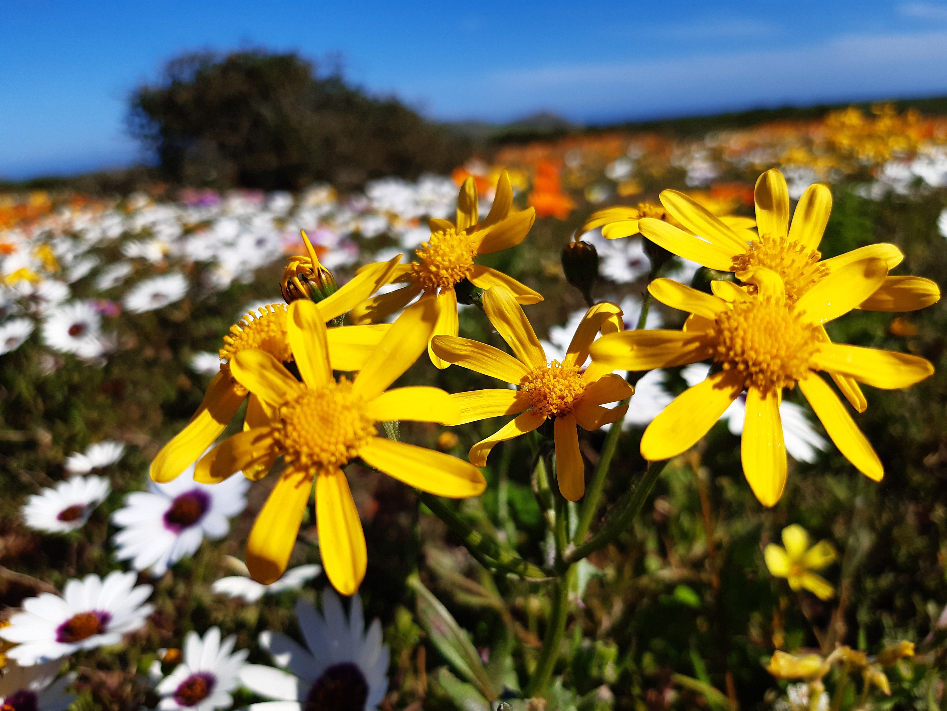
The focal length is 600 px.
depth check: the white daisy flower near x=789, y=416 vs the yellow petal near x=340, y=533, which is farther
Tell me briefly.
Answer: Looks like the white daisy flower.
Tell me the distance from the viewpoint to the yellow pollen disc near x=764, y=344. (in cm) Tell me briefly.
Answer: 7 centimeters.
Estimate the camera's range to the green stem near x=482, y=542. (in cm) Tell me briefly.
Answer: Looks like 8 centimeters.
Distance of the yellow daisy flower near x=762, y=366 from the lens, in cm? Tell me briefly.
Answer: 7 centimeters, roughly.
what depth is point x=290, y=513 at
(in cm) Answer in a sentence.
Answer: Point x=290, y=513 sits about 7 centimeters away.
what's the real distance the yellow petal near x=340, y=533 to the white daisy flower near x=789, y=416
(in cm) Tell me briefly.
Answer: Approximately 11 centimeters.
